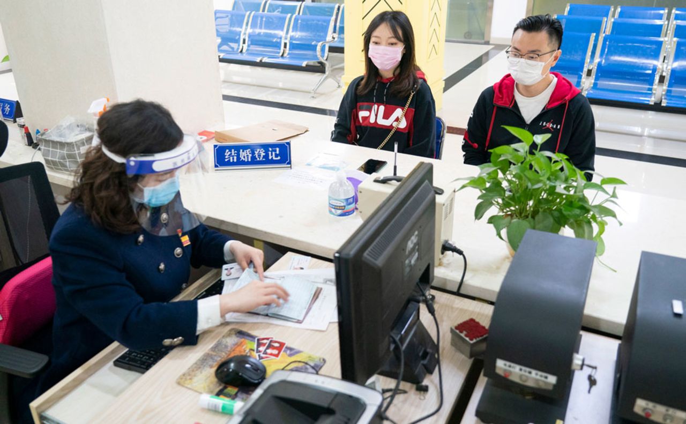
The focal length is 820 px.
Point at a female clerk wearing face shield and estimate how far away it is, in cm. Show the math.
Location: (136, 246)
Edges: (126, 345), (155, 104)
Size in the image = √((155 − 126)² + (345 − 104)²) = 243 px
Actual size ≈ 59.6 cm
Distance from the camera = focal length × actual size ÷ size in the image = 820 × 59.6 ÷ 243 = 201.1 cm
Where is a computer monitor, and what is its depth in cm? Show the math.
Location: (389, 284)
Edges: (366, 381), (418, 164)
Size in the image = √((418 − 366)² + (381 − 164)²) = 223 px
Actual size ≈ 46.0 cm
Distance from the camera = focal length × actual size ÷ size in the image = 820 × 46.0 ÷ 223 = 169.1 cm
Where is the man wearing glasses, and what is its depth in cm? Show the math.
Location: (534, 101)
Edges: (532, 147), (541, 16)
Size in the image = √((541 − 532)² + (147 − 16)²) = 131 px
Actual size ≈ 47.6 cm
Distance from the camera = focal length × actual size ÷ size in the image = 820 × 47.6 ÷ 131 = 298.0 cm
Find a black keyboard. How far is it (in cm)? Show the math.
Location: (156, 354)
Edges: (125, 369), (222, 284)
Size in the image = √((222 − 125)² + (369 − 284)²) = 129 px
Actual size ≈ 32.3 cm
Distance from the camera = focal length × actual size ÷ size in the image = 820 × 32.3 ÷ 129 = 205.3 cm
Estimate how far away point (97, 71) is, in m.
3.110
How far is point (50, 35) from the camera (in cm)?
319.5
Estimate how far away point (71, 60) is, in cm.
318.0
